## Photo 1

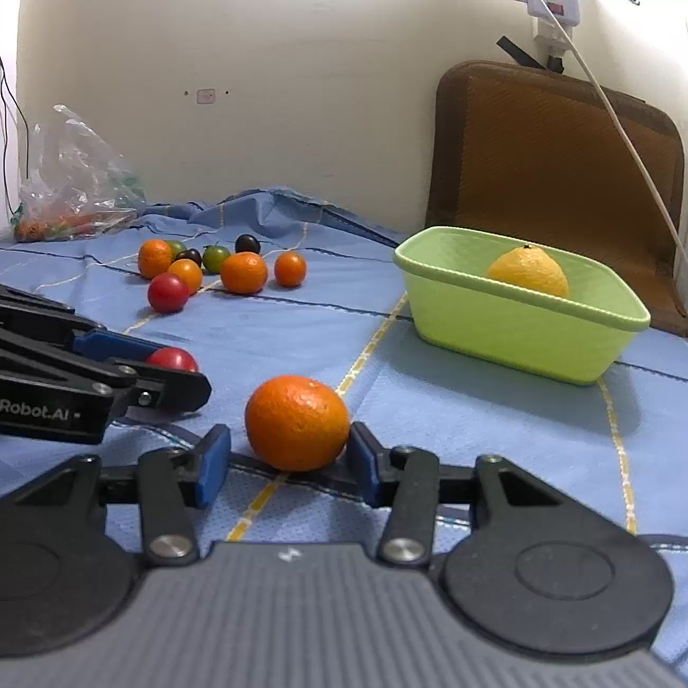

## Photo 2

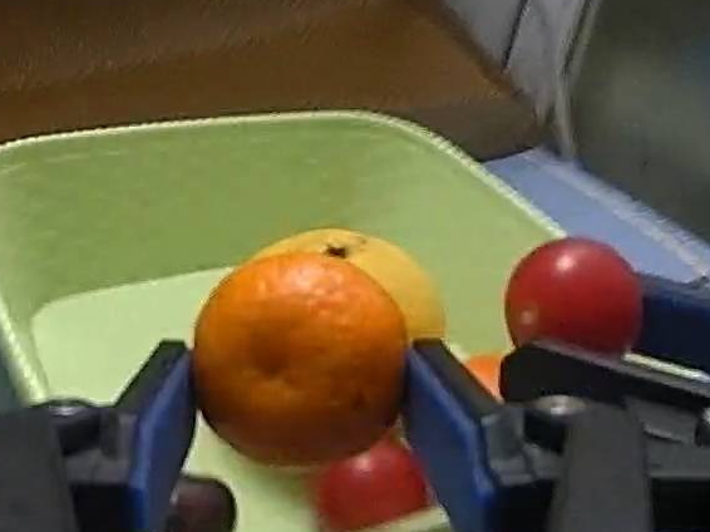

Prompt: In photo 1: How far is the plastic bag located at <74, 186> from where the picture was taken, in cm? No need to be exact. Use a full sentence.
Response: The depth of the plastic bag located at <74, 186> is 54 centimetres.

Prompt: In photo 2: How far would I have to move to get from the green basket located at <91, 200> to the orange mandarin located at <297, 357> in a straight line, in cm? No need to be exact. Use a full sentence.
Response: The direct distance between the green basket located at <91, 200> and the orange mandarin located at <297, 357> works out to 18 centimetres.

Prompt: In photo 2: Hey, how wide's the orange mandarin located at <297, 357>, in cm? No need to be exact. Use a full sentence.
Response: Edge to edge, the orange mandarin located at <297, 357> spans 3 centimetres.

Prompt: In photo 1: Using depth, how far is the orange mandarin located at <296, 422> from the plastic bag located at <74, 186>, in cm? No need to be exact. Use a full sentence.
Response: The estimated distance from the plastic bag located at <74, 186> to the orange mandarin located at <296, 422> is 61 centimetres.

